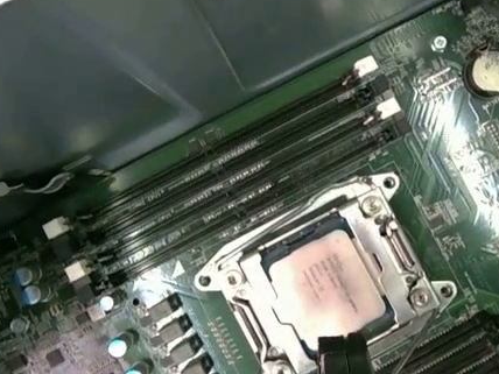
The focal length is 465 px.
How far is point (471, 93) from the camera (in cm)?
21.6
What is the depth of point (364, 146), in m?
0.209
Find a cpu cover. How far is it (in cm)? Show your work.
Location: (252, 266)
Edges: (241, 325), (407, 238)
Size in pixels = √((407 − 241)² + (325 − 238)²) = 187 px
Real size ≈ 8.3 cm
Depth = focal length × real size ÷ size in pixels = 465 × 8.3 ÷ 187 = 20.6 cm
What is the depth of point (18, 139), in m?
0.140
